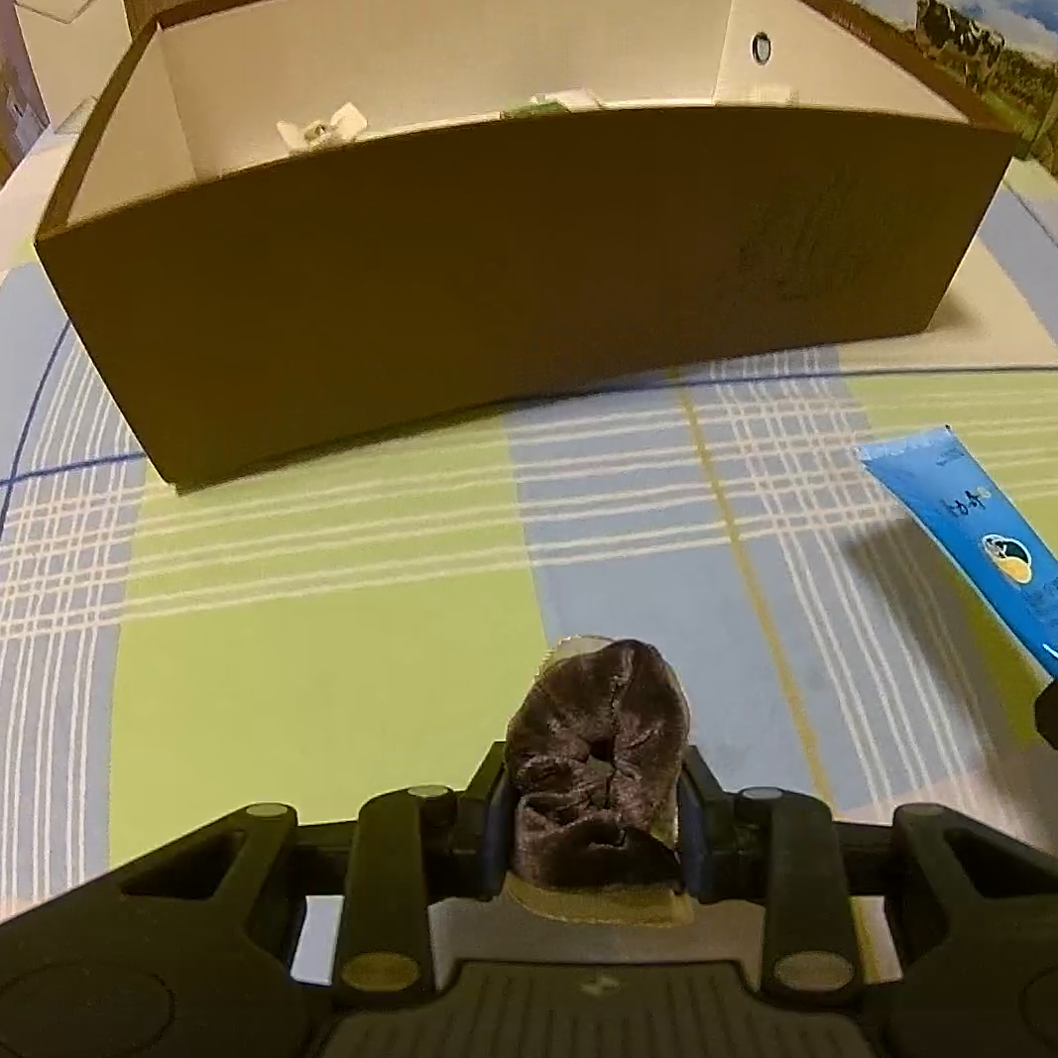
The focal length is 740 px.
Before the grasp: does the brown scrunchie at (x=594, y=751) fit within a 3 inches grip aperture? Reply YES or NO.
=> YES.
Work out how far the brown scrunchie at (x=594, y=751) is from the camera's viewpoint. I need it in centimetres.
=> It's 13.4 centimetres away.
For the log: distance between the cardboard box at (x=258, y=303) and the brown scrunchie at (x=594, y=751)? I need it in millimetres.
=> Just about 163 millimetres.
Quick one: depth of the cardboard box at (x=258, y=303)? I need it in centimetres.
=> Somewhere near 19.3 centimetres.
